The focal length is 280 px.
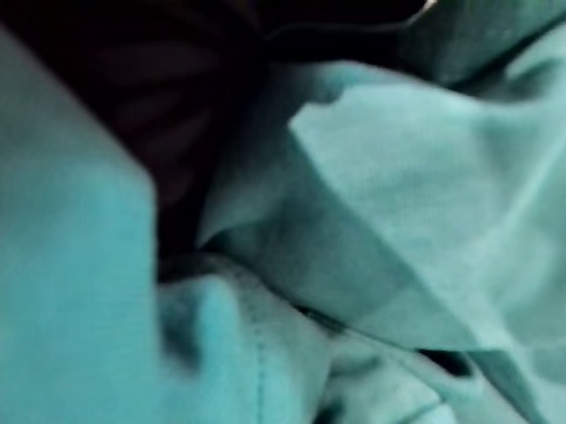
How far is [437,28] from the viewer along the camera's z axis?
0.08m

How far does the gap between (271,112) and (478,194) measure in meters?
0.06

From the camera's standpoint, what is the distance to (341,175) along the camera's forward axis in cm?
6.5

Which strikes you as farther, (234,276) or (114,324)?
(234,276)

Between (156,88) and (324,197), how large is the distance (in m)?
0.04

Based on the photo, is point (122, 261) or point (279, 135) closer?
point (122, 261)

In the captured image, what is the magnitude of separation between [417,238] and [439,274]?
1.2 cm

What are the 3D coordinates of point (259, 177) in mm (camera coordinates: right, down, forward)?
(-5, -14, 74)

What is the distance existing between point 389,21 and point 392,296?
77mm

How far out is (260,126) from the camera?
3.02 inches

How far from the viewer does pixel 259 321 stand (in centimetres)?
6.6

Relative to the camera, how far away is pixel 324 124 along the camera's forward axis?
0.214 feet

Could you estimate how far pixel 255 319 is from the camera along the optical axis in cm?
6.6

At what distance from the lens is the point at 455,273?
0.239 ft

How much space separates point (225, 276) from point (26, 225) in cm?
4.1

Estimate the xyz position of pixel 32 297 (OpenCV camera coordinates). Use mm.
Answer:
(-32, 9, 36)

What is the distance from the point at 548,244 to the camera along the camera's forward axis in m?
0.08

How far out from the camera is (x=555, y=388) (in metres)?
0.10

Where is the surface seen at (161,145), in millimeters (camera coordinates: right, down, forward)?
(-29, -21, 69)

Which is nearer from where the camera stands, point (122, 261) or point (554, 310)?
point (122, 261)

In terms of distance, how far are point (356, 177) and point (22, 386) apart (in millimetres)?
67
